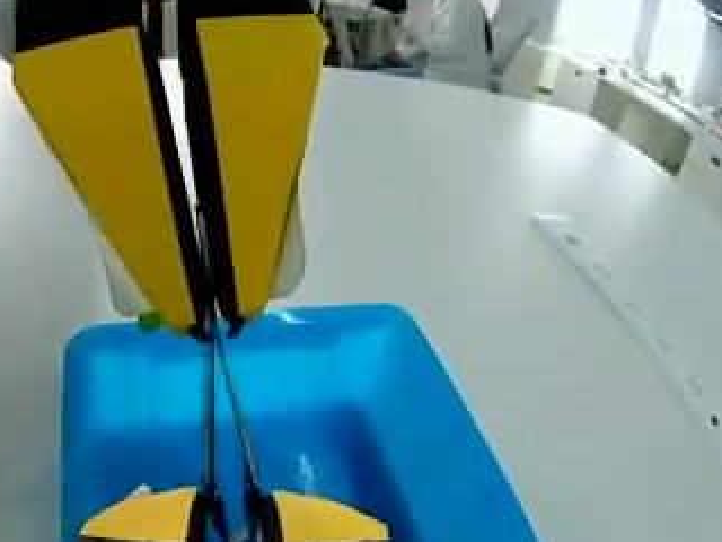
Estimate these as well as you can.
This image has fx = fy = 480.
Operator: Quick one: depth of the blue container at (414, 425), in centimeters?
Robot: 17 centimeters.
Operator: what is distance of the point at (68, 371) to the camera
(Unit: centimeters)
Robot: Maybe 12 centimeters.
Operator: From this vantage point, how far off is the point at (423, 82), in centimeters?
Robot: Approximately 78 centimeters.
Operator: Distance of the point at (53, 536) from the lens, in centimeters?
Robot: Looks like 12 centimeters.
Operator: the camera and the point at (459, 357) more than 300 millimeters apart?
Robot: no
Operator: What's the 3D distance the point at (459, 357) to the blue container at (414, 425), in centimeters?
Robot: My estimate is 9 centimeters.
